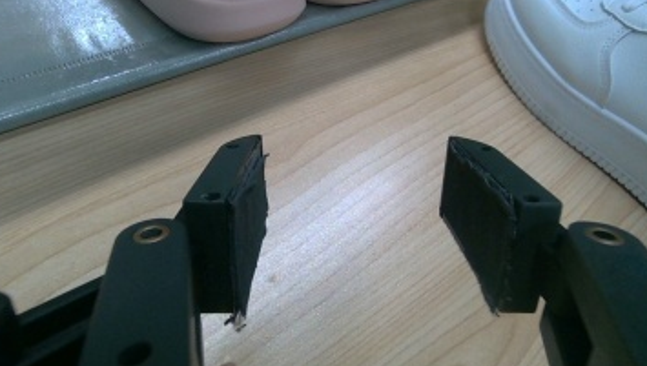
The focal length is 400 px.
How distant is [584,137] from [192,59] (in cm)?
25.0

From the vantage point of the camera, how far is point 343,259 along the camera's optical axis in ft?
0.587

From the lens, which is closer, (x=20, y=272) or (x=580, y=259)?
(x=580, y=259)

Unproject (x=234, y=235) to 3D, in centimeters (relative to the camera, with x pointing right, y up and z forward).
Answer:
(-1.8, -1.1, 8.0)

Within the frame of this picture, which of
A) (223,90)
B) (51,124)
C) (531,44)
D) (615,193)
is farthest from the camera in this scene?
(531,44)

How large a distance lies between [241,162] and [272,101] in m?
0.134

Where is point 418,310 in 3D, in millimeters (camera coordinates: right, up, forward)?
(41, -56, 173)

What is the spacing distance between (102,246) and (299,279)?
81 millimetres

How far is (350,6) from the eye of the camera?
27.2cm

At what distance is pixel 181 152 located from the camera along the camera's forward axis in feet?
0.629

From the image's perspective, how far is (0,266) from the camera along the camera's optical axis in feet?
0.488

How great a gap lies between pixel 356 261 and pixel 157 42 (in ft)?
0.533

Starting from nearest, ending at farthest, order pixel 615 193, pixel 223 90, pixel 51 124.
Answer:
1. pixel 51 124
2. pixel 223 90
3. pixel 615 193

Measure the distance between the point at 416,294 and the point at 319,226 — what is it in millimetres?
53

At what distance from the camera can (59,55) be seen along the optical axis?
0.667 ft

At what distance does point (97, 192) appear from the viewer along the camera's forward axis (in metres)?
0.172

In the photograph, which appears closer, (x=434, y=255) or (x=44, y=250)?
(x=44, y=250)

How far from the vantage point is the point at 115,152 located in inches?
7.26

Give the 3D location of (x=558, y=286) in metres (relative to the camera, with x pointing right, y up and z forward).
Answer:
(0.044, -0.020, 0.074)

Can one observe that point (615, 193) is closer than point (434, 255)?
No

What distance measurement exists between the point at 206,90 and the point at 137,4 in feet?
0.251

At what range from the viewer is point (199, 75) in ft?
0.723

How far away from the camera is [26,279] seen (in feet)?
0.487
